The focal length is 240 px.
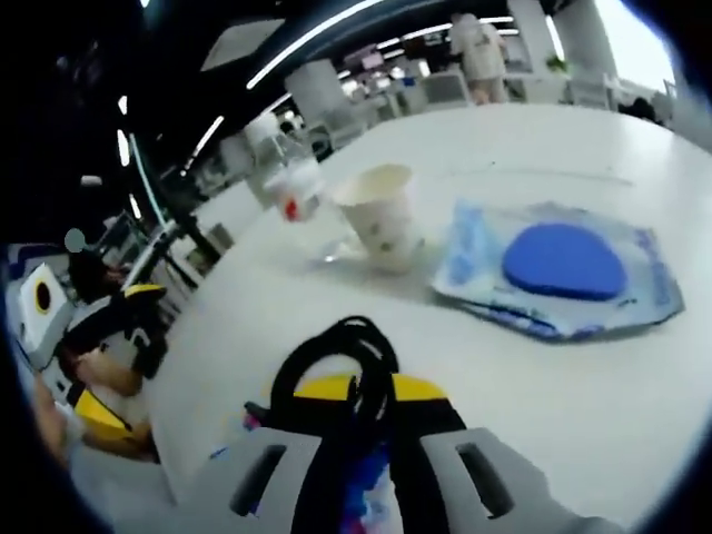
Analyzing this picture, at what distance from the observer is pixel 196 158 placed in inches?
146.90

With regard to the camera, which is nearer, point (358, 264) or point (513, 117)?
point (358, 264)

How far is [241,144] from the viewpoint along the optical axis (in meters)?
4.05

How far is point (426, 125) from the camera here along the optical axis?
585mm

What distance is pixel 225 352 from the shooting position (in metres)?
0.24

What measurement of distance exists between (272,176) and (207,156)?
18.188 feet

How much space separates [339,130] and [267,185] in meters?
2.80

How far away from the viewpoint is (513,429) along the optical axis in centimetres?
9.0

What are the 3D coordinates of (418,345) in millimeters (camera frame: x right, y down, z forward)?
(36, 52, 157)

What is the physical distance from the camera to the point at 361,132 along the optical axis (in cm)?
245.1

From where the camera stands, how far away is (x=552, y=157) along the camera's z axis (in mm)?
246

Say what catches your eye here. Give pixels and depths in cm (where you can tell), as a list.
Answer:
- cable [339,348]
- bottle [284,184]: 20.2 cm

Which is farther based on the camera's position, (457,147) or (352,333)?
(457,147)

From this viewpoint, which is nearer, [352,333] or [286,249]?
[352,333]

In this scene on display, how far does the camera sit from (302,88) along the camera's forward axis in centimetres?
388.0

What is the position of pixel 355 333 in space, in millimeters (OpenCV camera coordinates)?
(-9, 48, 180)

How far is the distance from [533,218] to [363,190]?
162 mm

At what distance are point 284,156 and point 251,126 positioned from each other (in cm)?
4.8
